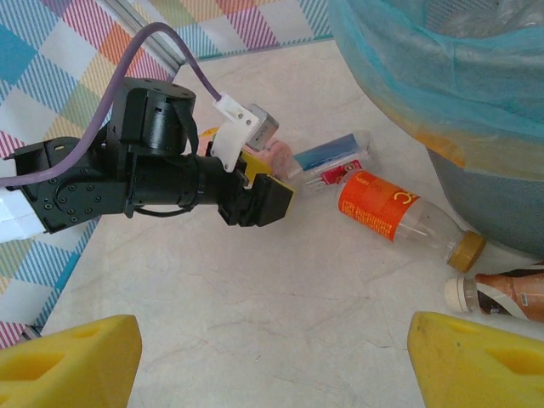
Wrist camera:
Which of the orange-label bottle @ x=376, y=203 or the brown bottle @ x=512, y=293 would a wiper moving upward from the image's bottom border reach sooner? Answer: the brown bottle
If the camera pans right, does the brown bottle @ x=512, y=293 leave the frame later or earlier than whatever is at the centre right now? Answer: later
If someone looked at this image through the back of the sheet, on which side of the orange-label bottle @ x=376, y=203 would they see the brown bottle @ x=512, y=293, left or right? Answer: left
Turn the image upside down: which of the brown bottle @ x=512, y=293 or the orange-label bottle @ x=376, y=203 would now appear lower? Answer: the orange-label bottle
